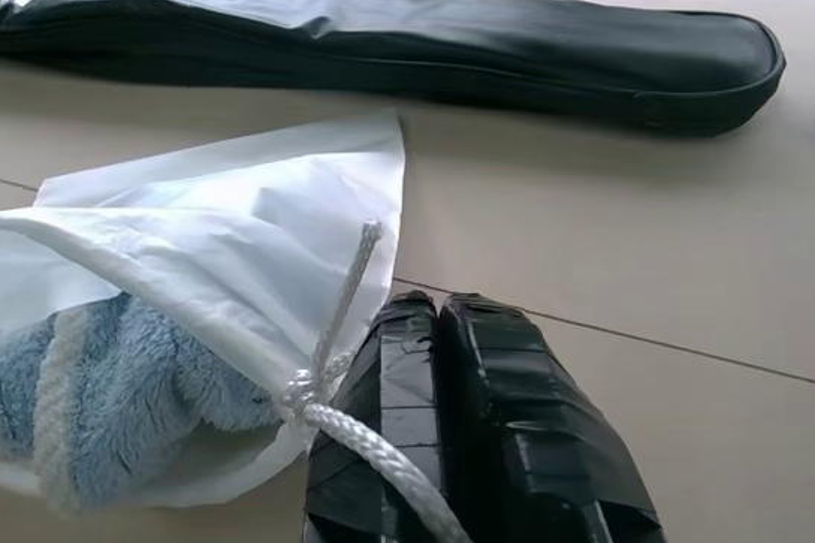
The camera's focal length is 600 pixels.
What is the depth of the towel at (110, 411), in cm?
14.3
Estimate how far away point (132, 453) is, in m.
0.135
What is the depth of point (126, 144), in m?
0.340
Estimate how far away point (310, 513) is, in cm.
5.5
